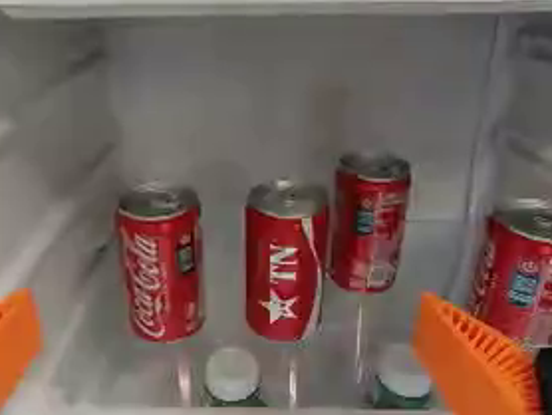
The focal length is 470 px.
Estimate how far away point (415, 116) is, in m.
0.473
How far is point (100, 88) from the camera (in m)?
0.432
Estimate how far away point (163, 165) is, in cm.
50.3
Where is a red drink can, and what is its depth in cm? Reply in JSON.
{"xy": [286, 215], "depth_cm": 29.9}
